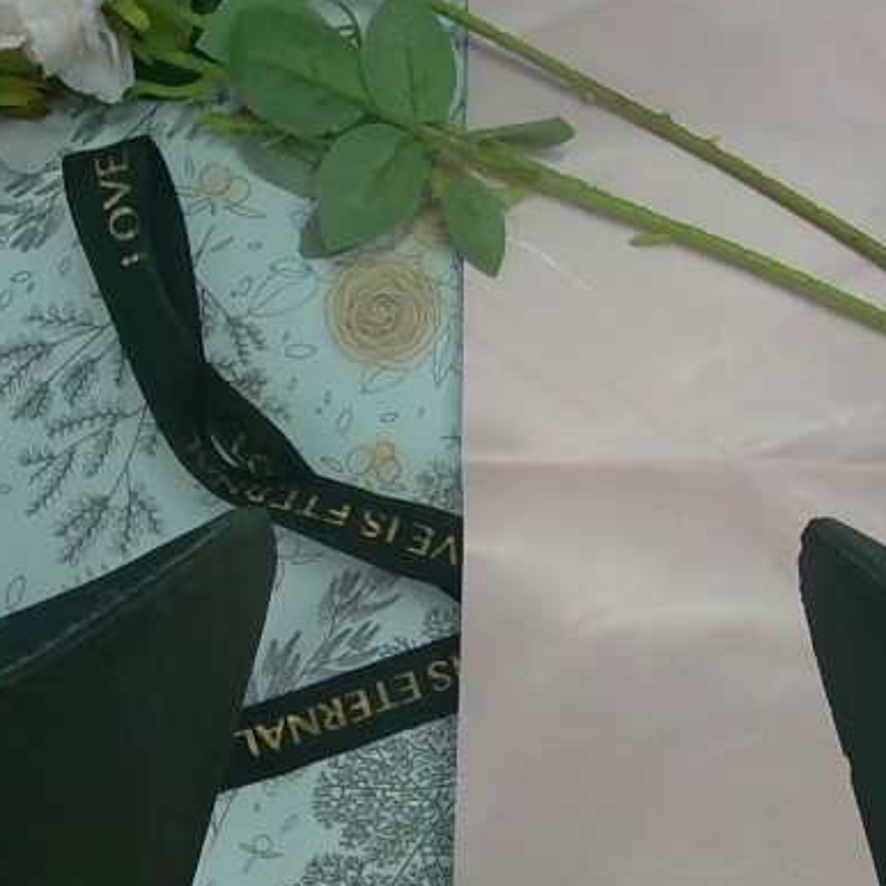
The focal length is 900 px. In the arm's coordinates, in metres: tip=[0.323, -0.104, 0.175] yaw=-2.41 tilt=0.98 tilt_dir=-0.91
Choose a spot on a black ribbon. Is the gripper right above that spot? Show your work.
Black ribbon: at (221, 439)
Where the gripper would land: (496, 523)
Gap right in the picture ≈ -0.088 m
Gap up in the picture ≈ 0.026 m
Picture right, in the arm's axes = (cos(yaw), sin(yaw)) = (cos(-2.41), sin(-2.41)) = (-0.744, -0.668)
Picture up, in the arm's axes = (-sin(yaw), cos(yaw)) = (0.668, -0.744)
Move = gap right × picture right + gap up × picture up = -0.088 × (-0.744, -0.668) + 0.026 × (0.668, -0.744) = (0.083, 0.039) m
Goal = tip + move = (0.323, -0.104) + (0.083, 0.039) = (0.406, -0.065) m
Distance to move = √(0.083² + 0.039²) = 0.092 m
Lined up (within 0.02 m)? 0.092 ≥ 0.02, so no
